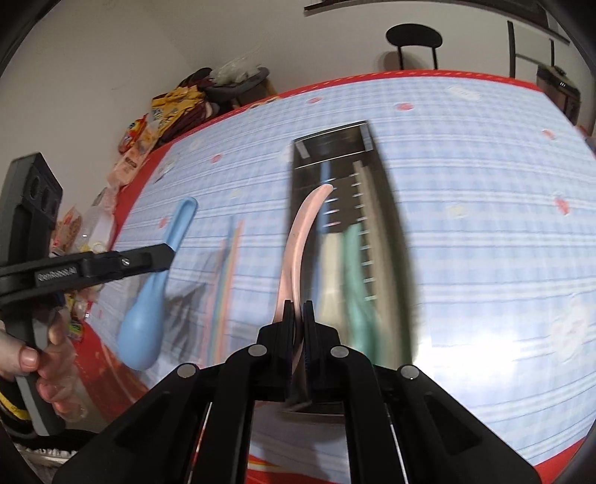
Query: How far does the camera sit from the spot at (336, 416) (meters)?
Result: roughly 0.111 meters
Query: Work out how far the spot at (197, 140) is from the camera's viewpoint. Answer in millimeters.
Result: roughly 523 millimeters
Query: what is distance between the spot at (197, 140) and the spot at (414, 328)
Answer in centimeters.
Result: roughly 62.1 centimeters
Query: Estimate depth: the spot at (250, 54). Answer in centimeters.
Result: roughly 87.8 centimeters
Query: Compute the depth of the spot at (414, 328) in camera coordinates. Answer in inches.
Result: roughly 4.9 inches
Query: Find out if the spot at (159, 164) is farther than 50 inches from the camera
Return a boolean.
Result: false
